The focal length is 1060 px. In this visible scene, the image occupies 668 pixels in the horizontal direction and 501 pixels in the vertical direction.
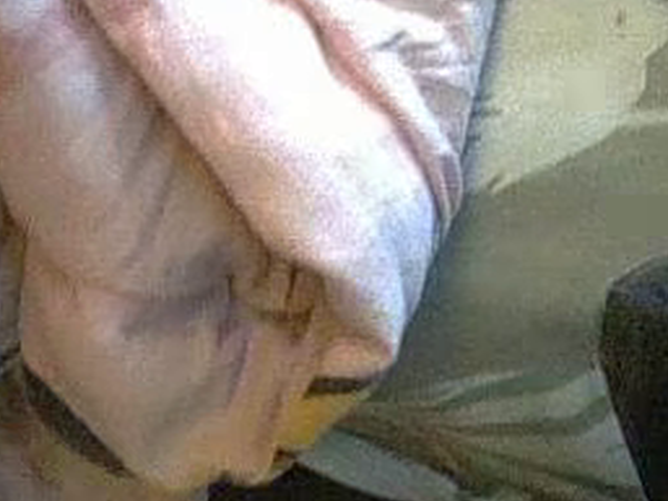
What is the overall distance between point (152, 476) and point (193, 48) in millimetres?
94

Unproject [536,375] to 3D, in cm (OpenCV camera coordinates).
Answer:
(5.5, 3.5, 29.9)

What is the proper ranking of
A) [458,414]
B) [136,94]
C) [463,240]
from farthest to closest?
[458,414]
[463,240]
[136,94]

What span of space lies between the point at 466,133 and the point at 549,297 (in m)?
0.050

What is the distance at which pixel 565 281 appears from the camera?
27.7 centimetres

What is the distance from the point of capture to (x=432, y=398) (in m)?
0.314

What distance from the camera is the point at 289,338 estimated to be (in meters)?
0.215

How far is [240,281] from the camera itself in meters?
0.212

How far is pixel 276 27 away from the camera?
0.218 metres

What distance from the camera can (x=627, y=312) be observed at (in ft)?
0.331

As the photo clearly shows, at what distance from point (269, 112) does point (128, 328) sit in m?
0.054

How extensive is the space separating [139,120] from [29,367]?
0.064m

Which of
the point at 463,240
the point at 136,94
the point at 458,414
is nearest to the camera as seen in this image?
the point at 136,94

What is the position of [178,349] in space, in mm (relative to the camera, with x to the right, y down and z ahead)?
(-34, 21, 216)

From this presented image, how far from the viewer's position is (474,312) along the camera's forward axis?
28.3 centimetres

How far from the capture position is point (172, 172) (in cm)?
20.6

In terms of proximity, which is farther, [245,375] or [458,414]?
[458,414]

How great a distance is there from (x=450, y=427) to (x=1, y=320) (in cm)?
15.8

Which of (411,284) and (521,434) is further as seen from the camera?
(521,434)

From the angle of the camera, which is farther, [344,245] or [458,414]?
[458,414]

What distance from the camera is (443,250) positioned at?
0.895 feet

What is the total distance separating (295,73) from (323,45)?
0.014 meters

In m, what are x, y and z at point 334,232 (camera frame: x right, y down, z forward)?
(-0.001, -0.004, 0.206)
